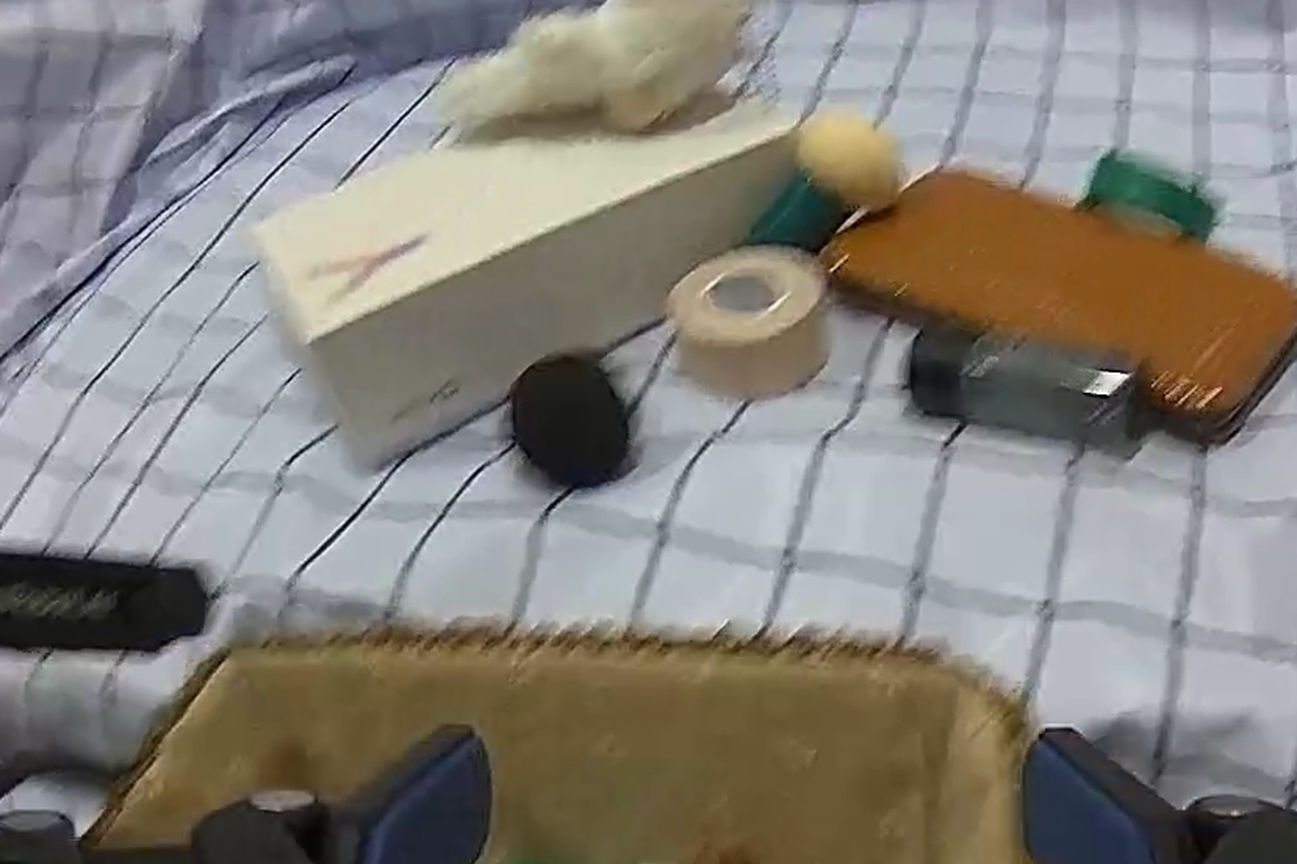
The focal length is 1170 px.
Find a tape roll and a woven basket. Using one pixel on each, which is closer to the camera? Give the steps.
Tape roll: at (753, 310), depth ~ 37.6 cm
Woven basket: at (850, 784), depth ~ 27.9 cm
Comparison: 27.9 < 37.6
Closer: woven basket
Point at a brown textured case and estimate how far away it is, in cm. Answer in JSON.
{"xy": [970, 248], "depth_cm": 38.2}
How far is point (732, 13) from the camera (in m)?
0.39
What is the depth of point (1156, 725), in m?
0.27
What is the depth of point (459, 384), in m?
0.37
